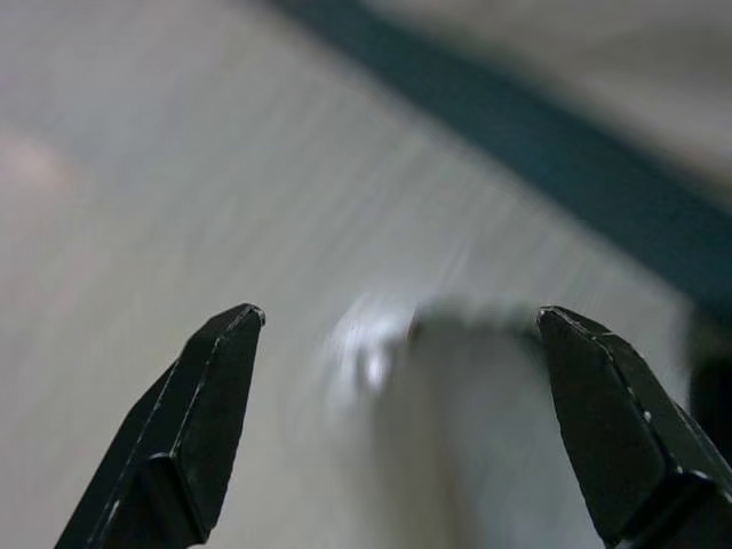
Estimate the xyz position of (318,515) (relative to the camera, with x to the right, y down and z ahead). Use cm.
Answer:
(-5.4, 26.3, 49.9)

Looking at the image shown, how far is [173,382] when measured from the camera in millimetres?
77

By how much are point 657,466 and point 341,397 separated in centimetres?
48.4

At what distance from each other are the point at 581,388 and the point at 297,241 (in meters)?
0.523

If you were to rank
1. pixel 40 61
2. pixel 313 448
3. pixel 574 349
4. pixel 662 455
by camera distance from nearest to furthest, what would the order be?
pixel 662 455 → pixel 574 349 → pixel 313 448 → pixel 40 61

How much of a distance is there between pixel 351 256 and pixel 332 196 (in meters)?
0.086

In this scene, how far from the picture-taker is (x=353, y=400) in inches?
20.65

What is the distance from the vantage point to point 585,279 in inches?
22.17

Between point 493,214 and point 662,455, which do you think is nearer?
point 662,455

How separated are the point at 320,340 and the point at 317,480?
0.155 metres

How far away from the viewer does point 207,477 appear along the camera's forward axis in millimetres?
77

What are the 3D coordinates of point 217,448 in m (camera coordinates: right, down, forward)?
(-0.027, 0.031, 0.082)

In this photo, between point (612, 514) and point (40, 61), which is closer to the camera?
point (612, 514)

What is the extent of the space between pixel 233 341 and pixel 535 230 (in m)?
0.551

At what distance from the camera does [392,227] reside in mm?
596

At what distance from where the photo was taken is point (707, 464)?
6.5 centimetres

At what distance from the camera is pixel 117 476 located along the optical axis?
0.064 metres

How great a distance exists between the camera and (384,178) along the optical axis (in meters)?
0.612

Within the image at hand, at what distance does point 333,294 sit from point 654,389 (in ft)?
1.660

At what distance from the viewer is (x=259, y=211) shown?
60.3 cm

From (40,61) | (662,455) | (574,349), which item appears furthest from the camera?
(40,61)

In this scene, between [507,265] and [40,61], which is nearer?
[507,265]

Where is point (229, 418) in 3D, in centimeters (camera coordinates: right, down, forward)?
(-2.6, 2.8, 8.8)
